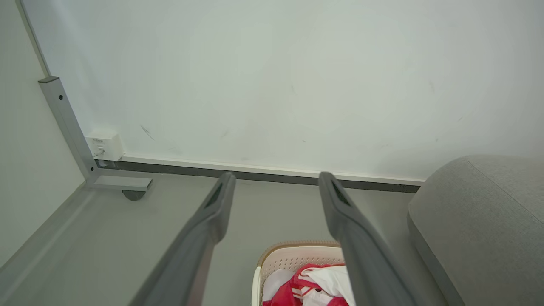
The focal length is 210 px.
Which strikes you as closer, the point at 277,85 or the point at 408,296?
the point at 408,296

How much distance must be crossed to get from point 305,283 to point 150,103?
0.679 meters

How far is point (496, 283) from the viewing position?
37.3 cm

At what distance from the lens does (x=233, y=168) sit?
0.799 metres

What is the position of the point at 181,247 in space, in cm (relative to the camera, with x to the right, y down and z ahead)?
(-2.9, 2.7, 6.6)

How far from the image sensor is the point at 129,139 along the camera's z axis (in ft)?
2.416

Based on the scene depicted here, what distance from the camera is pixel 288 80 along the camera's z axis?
62.6 cm

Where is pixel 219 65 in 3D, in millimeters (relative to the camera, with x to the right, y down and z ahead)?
(-152, -283, 601)

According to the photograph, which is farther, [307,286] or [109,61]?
[109,61]

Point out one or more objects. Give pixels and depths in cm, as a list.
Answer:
- basket (293, 255): 47.6 cm
- seat (480, 225): 42.2 cm
- clothing (314, 284): 40.3 cm

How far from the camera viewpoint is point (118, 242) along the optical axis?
570 millimetres

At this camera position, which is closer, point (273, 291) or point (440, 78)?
point (273, 291)

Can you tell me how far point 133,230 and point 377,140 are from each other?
85.5 cm

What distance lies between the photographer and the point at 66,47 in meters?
0.561

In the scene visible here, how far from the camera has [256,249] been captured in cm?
60.4

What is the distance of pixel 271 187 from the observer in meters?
0.823

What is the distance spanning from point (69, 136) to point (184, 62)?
371 mm

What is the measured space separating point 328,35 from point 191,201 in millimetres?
668
